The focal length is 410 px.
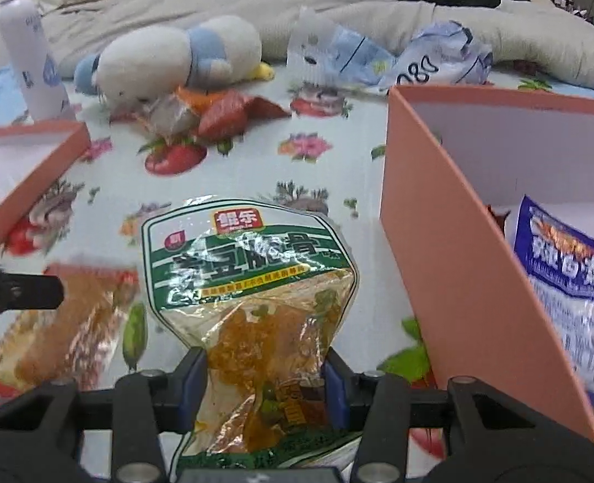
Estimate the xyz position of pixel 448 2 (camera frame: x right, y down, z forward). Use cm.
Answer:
(30.5, -46.7, 66.4)

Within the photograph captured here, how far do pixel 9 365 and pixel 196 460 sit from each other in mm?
203

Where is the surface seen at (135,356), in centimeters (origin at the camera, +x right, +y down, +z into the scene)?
(-10.5, 7.5, 24.5)

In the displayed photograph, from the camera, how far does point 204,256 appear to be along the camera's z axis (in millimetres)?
168

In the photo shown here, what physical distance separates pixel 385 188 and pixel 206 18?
0.45m

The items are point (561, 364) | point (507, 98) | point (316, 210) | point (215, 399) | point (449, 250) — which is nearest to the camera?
point (561, 364)

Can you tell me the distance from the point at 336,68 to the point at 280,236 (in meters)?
0.43

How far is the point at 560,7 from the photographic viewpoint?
1456 mm

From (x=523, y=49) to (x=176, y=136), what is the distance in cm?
59.0

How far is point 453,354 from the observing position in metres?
0.20

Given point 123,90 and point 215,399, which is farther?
point 123,90

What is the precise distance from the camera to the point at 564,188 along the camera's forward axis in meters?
0.34

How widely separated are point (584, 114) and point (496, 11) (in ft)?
1.57

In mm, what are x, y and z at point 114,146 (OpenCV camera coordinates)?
(-218, -118, 451)

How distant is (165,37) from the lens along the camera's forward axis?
0.46 metres

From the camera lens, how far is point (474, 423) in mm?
68

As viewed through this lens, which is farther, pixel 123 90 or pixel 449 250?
pixel 123 90

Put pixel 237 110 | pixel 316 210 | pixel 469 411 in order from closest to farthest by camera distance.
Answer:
pixel 469 411 < pixel 316 210 < pixel 237 110

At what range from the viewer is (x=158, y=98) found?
1.573 feet

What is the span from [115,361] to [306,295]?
6.27 inches

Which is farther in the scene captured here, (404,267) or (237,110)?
(237,110)

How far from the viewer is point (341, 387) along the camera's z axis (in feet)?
0.34

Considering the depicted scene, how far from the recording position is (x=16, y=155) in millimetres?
454
